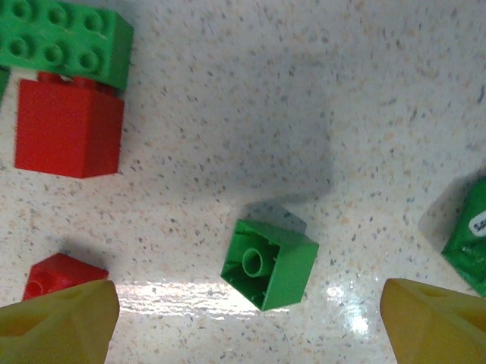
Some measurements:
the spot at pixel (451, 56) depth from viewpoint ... 141 mm
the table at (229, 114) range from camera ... 150 mm
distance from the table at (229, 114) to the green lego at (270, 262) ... 75 mm
